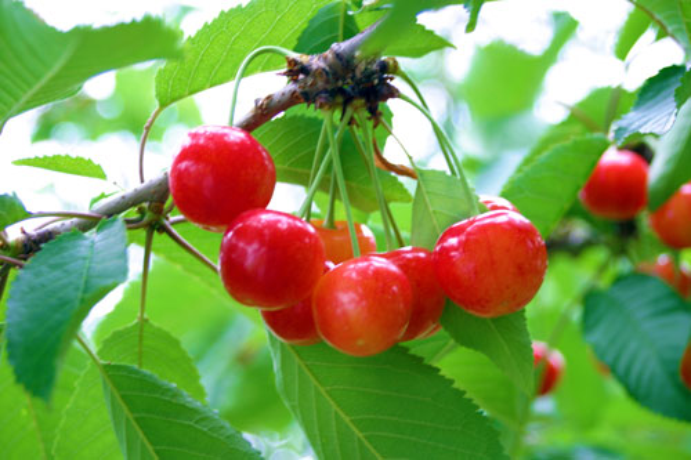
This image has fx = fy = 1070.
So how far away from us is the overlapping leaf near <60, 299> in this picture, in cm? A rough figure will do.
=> roughly 20 centimeters
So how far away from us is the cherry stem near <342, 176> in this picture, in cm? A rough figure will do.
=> roughly 25 centimeters
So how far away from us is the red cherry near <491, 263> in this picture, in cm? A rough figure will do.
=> roughly 22 centimeters
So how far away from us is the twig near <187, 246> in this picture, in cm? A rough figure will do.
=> roughly 27 centimeters
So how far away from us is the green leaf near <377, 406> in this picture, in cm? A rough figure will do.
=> roughly 25 centimeters
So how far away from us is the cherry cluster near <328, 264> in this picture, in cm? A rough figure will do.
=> roughly 24 centimeters
